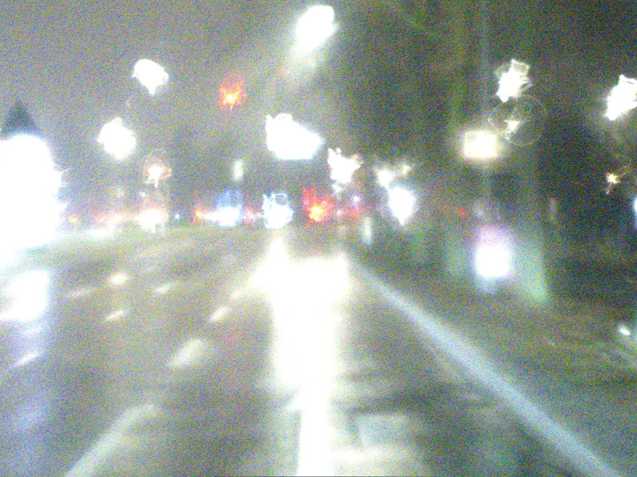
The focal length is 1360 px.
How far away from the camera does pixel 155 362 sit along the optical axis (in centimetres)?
1438

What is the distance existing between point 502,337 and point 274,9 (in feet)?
73.4

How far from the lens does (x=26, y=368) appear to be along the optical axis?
13.7 m

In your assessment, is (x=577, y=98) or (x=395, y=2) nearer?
(x=395, y=2)

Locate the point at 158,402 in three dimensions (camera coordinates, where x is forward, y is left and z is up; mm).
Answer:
(11539, 1356, -1376)

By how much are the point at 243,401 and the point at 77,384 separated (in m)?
1.92

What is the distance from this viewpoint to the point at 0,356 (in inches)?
601

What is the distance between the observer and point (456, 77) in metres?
29.2

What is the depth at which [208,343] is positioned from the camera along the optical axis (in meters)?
16.2

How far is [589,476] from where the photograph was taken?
8.06 m

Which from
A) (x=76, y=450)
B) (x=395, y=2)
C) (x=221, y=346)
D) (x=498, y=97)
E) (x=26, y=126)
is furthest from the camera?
(x=26, y=126)

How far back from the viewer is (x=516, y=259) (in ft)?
76.5

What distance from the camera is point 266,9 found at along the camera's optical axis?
36060mm

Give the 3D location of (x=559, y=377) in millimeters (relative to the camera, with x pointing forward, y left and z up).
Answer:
(11697, -2066, -1188)

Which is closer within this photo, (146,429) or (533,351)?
(146,429)

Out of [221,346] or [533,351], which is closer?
[533,351]

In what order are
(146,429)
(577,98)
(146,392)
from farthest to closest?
(577,98)
(146,392)
(146,429)

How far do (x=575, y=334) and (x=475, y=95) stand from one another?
13218mm

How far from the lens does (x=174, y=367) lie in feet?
45.4

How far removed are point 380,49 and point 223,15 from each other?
14.1 feet

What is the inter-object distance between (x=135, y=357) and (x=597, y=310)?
7.12m

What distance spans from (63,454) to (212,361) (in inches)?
222

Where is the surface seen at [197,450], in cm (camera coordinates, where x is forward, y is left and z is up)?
(901, 80, -139)
